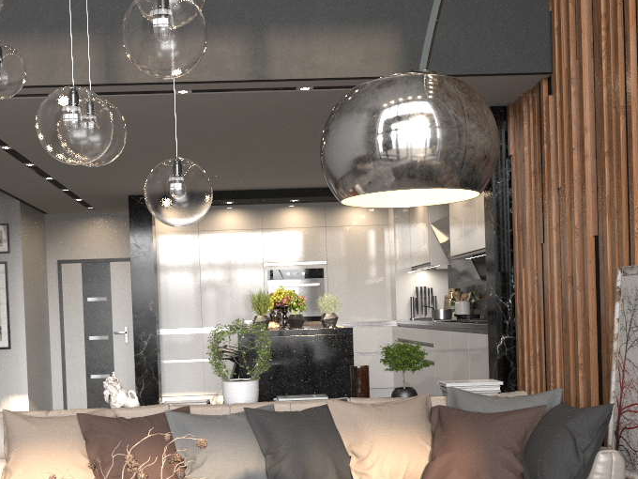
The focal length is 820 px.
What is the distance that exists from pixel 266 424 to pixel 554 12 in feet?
9.53

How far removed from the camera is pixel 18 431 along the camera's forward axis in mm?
3949

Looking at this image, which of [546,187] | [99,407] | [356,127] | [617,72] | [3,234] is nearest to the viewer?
[356,127]

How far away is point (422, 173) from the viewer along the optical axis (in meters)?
1.39

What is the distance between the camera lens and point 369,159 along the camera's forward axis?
1.40 meters

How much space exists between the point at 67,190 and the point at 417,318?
4.07 meters

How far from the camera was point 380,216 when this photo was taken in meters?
9.73

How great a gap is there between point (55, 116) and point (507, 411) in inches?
105

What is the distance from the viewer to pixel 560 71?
4918 mm

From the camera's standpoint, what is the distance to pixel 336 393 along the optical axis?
636cm

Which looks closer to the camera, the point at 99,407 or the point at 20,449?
the point at 20,449

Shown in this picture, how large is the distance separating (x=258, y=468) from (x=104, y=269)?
22.8 ft

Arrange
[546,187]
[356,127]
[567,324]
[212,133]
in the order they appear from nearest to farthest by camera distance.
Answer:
[356,127]
[567,324]
[546,187]
[212,133]

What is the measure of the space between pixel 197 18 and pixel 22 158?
16.5 ft

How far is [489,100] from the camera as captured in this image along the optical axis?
5.69m

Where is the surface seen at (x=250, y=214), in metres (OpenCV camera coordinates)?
(-0.79, -0.28, 9.57)

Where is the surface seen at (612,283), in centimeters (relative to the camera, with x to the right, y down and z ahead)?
(149, 23, 429)

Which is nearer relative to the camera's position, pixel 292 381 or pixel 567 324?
pixel 567 324

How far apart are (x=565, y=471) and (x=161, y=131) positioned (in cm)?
380

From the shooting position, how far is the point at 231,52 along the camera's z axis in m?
4.90

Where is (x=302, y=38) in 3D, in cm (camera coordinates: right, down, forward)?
(-10, -115, 494)

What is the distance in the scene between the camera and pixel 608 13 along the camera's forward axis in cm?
433

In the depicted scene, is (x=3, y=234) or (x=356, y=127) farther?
(x=3, y=234)
